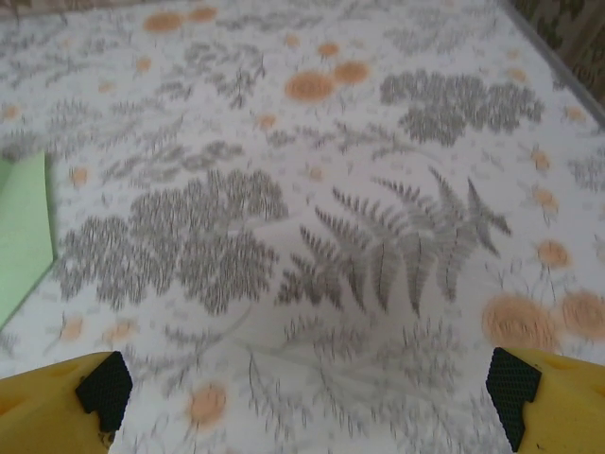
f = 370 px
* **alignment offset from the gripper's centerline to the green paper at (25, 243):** 0.186 m to the left and 0.041 m down
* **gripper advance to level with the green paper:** 0.147 m
